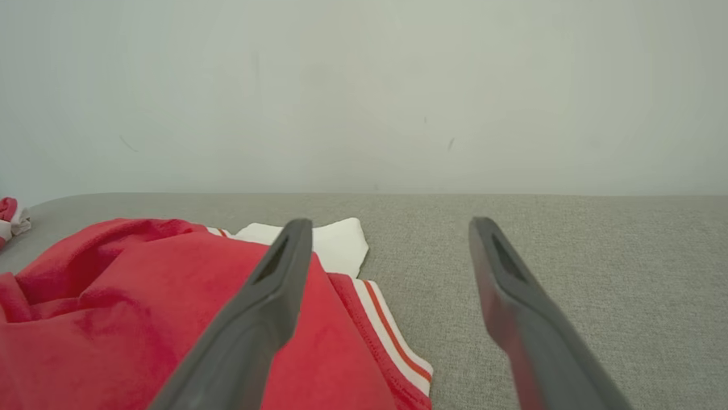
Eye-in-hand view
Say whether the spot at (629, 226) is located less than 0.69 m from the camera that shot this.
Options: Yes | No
Yes
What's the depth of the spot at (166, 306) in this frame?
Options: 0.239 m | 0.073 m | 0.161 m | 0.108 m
0.239 m
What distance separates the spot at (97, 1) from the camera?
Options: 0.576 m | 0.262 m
0.576 m
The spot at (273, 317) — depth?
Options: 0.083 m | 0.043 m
0.083 m
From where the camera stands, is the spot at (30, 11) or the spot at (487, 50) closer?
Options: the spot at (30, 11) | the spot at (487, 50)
the spot at (487, 50)
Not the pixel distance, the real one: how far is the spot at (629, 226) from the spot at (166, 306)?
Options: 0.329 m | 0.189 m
0.329 m
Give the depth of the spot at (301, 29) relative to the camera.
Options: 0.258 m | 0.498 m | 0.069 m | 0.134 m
0.498 m
